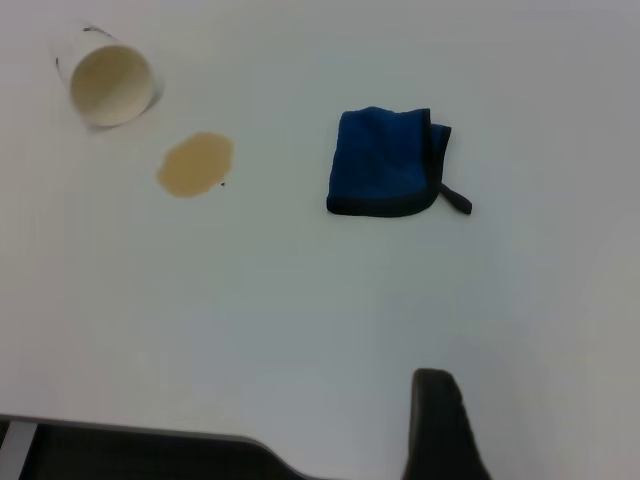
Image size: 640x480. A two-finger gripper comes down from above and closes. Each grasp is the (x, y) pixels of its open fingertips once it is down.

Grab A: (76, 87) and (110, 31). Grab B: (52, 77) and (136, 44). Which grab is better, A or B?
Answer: B

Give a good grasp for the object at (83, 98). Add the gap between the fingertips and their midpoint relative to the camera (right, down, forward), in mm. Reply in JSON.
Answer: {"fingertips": [[49, 73], [136, 42]], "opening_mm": 90, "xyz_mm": [-222, -189, 618]}

